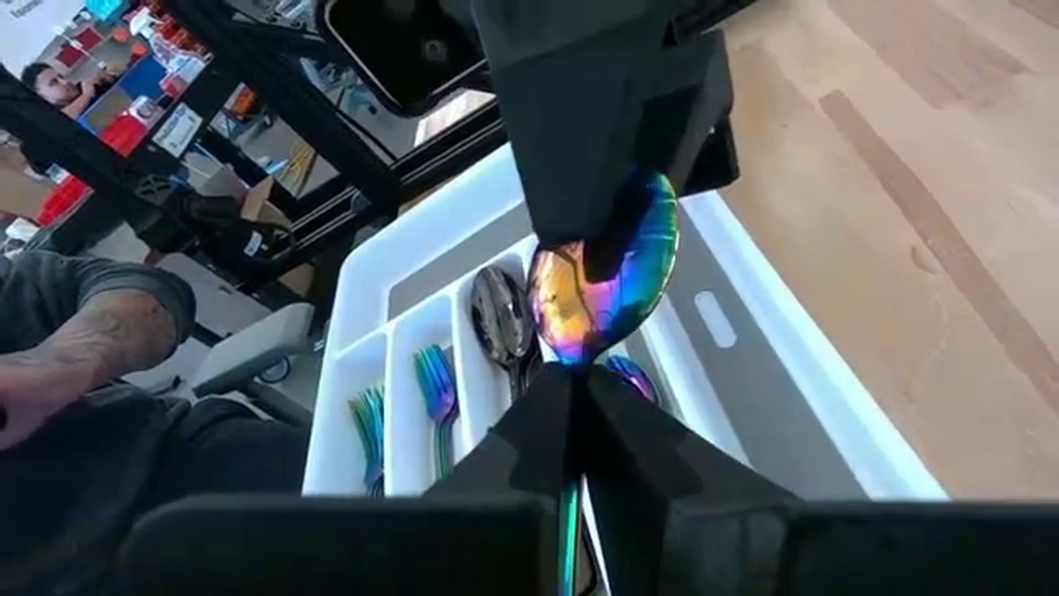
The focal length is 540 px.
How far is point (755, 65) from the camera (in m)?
0.408
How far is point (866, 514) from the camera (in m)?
0.035
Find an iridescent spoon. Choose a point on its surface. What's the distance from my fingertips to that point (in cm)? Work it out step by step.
Where the fingertips would meet: at (579, 388), depth ≈ 10.9 cm
Iridescent spoon: at (598, 278), depth ≈ 9.9 cm
Forward = object depth - fingertip depth = 9.9 - 10.9 = -1.0 cm
Right of the fingertips ≈ 0.2 cm
Down from the fingertips ≈ -2.2 cm
Total distance = √(forward² + right² + down²) = √((-1.0)² + 0.2² + (-2.2)²) = 2.4 cm
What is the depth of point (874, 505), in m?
0.036
